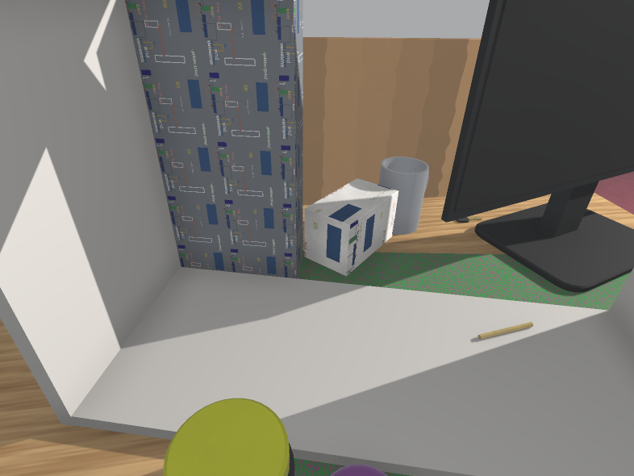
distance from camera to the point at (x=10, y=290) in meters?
Its depth is about 0.236 metres.

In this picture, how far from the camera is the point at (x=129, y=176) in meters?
Its depth is about 0.346 metres.

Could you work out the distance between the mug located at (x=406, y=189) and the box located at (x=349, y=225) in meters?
Best guess: 0.133 metres.

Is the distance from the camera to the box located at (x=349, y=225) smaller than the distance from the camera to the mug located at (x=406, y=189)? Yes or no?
Yes

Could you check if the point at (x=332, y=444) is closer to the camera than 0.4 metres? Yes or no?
Yes

